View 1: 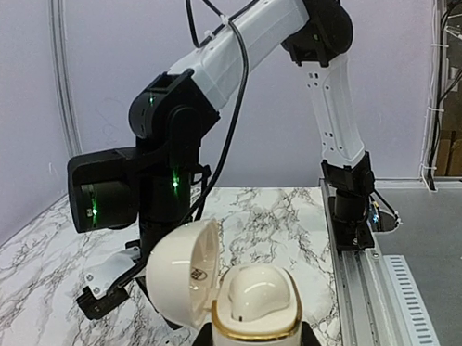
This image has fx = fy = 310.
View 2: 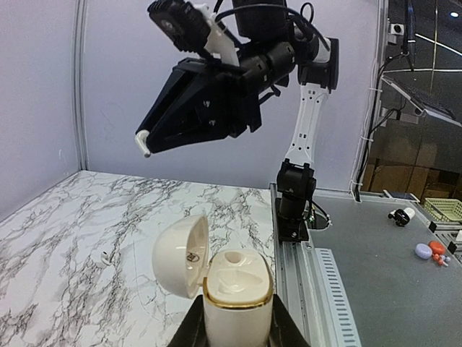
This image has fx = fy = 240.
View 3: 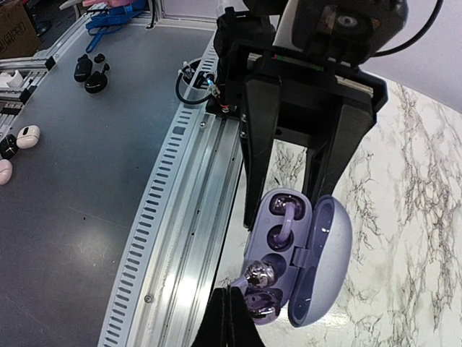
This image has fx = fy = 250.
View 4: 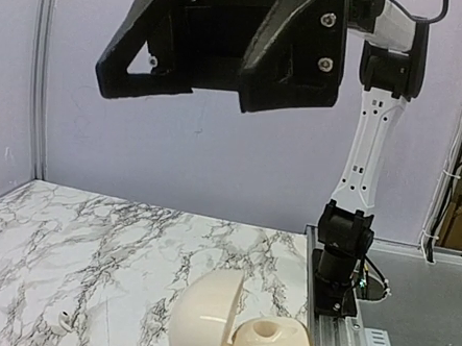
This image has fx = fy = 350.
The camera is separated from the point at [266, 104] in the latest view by 12.0 centimeters.
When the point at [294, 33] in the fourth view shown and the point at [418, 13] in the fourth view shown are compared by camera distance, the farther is the point at [418, 13] in the fourth view shown.
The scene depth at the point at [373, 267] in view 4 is 63.4 centimeters.
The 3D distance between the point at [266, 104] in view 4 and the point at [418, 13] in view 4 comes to 68.7 centimeters.
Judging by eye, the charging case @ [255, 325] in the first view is 6.6 centimeters from the camera.
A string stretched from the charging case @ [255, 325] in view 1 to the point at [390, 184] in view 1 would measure 77.4 centimeters.
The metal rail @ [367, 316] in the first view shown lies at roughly 36.3 centimeters from the camera.
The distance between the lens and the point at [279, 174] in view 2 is 54.5 centimeters.
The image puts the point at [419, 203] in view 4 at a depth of 71.5 centimeters.
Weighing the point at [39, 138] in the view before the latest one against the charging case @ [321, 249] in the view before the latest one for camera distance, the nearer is the charging case @ [321, 249] in the view before the latest one.
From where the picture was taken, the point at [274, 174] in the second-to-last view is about 36.5 centimeters away.
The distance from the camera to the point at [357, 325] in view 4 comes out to 46.9 centimeters.
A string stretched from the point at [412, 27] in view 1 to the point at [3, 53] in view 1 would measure 99.6 centimeters.
